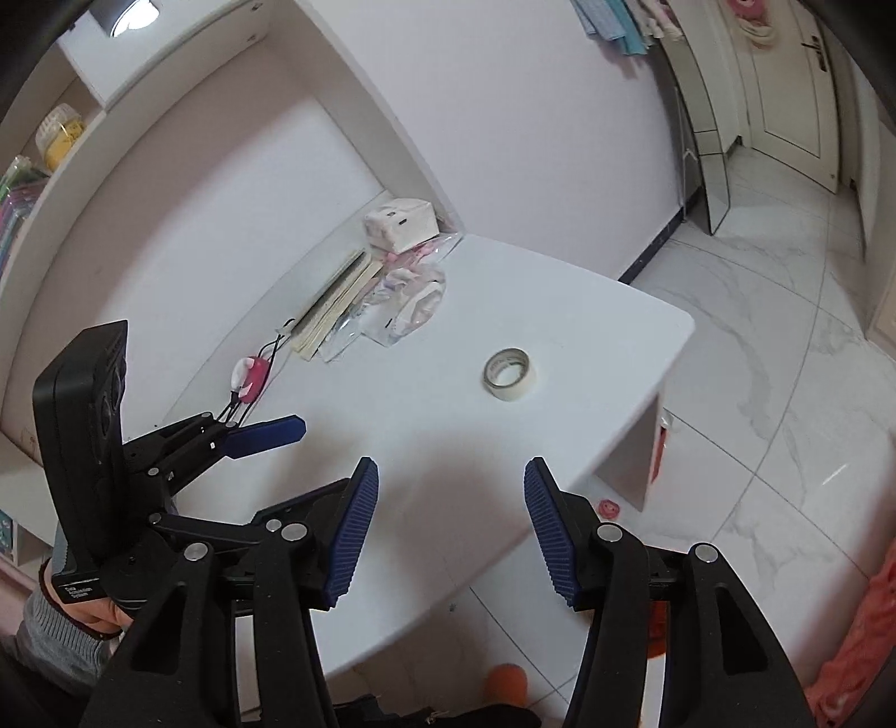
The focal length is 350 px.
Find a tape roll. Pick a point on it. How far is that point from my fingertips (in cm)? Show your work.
Where the fingertips would meet: pixel (449, 474), depth ≈ 12.9 cm
Tape roll: pixel (505, 387), depth ≈ 30.1 cm
Forward = object depth - fingertip depth = 30.1 - 12.9 = 17.2 cm
Right of the fingertips ≈ 5.0 cm
Down from the fingertips ≈ -2.9 cm
Distance = sqrt(forward^2 + right^2 + down^2) = sqrt(17.2^2 + 5.0^2 + (-2.9)^2) = 18.1 cm
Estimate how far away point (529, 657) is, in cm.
67.0
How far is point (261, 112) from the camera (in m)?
0.409
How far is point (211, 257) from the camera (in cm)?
49.8
